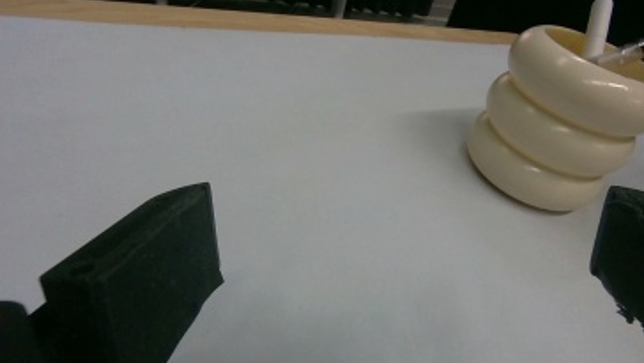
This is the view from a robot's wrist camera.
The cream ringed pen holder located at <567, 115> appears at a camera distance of 22.5 centimetres.
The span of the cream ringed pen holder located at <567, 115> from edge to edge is 9.7 centimetres.
